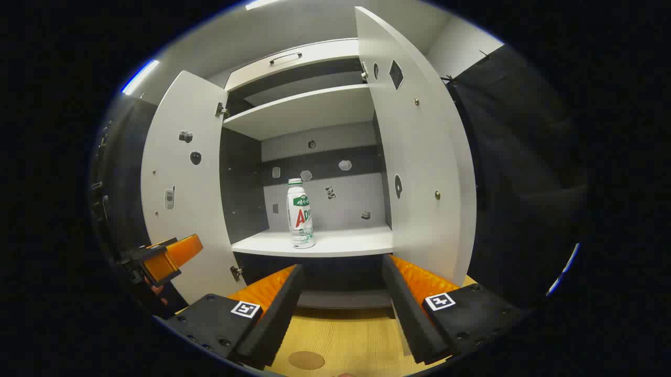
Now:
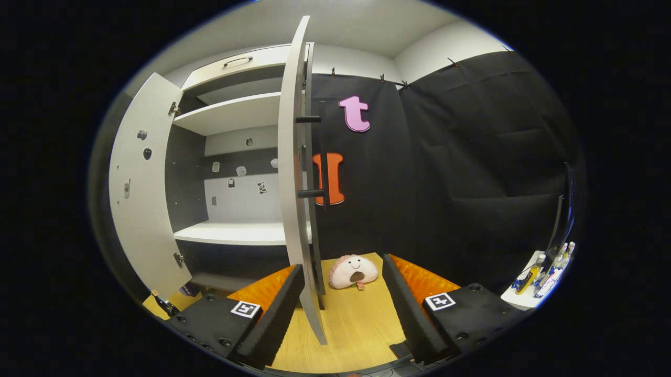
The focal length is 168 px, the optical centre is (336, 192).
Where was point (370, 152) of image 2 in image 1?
hidden
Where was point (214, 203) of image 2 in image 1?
[275, 211]
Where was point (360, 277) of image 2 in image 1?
hidden
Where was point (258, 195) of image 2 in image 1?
[326, 201]
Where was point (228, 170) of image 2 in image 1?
[291, 176]
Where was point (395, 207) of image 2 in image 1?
hidden
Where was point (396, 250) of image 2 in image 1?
hidden
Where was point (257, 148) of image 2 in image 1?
[321, 151]
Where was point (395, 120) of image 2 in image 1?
hidden
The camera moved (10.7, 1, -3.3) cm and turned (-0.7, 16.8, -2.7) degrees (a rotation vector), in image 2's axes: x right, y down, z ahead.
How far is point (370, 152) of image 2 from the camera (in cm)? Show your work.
Match in image 1: hidden, so can't triangulate
Estimated depth ≈ 94.0 cm
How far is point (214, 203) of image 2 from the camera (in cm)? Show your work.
Match in image 1: (275, 211)
Lens distortion: too large to triangulate
Estimated depth ≈ 64.3 cm
